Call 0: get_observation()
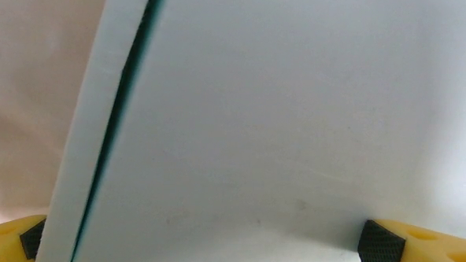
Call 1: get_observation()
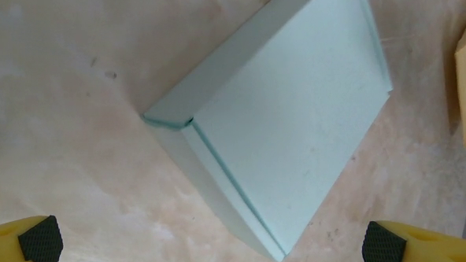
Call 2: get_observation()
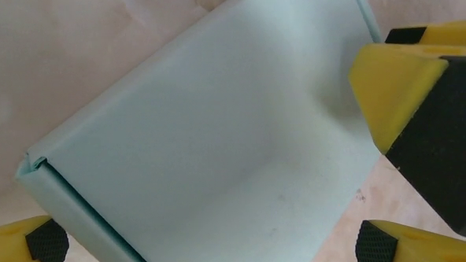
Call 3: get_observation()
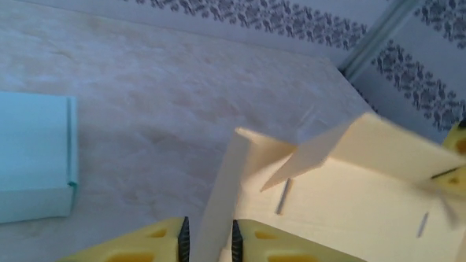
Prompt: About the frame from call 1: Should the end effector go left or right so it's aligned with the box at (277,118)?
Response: right

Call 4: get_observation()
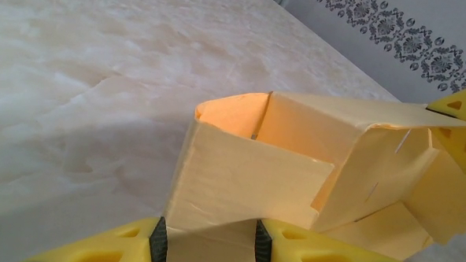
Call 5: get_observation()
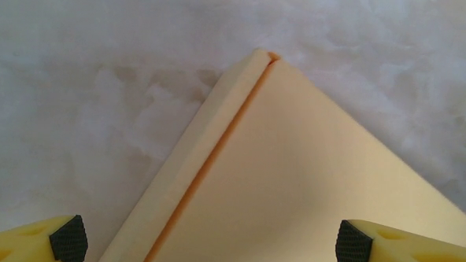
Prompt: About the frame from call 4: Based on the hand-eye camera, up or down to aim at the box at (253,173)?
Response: up

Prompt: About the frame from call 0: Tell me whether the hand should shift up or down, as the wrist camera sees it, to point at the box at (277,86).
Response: up

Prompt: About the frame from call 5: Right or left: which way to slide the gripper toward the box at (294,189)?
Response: right

